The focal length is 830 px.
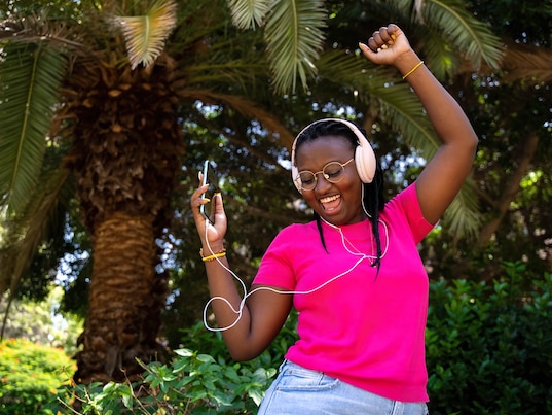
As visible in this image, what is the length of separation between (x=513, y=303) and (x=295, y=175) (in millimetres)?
4081

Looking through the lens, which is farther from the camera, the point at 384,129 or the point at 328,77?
the point at 384,129

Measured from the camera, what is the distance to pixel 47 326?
2901cm

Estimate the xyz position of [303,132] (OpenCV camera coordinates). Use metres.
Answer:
(0.09, -0.23, 2.57)

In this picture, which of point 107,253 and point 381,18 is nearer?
point 107,253

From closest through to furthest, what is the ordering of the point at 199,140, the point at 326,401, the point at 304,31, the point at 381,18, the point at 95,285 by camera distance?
the point at 326,401, the point at 304,31, the point at 95,285, the point at 381,18, the point at 199,140

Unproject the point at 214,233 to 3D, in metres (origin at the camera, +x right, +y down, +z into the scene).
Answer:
(-0.19, 0.08, 2.51)

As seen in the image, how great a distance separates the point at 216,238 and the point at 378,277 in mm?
542

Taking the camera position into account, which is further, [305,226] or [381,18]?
[381,18]

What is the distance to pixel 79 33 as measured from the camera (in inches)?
285

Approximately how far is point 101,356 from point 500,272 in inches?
223

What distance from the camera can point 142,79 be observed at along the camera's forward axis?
25.5 ft

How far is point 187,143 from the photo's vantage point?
11.0 meters

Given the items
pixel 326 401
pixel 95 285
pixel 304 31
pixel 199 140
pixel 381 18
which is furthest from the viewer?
pixel 199 140

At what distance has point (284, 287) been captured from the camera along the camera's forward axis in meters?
2.43

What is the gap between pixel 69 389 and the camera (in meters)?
3.98

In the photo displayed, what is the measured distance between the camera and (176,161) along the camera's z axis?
8.03 metres

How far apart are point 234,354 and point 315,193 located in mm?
532

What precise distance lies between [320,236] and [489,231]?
8.24 meters

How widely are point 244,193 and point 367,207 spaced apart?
8.88 meters

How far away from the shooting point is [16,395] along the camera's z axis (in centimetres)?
841

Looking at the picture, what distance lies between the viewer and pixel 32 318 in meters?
27.7

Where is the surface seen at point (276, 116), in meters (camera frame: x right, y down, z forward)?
(0.00, -1.05, 9.61)
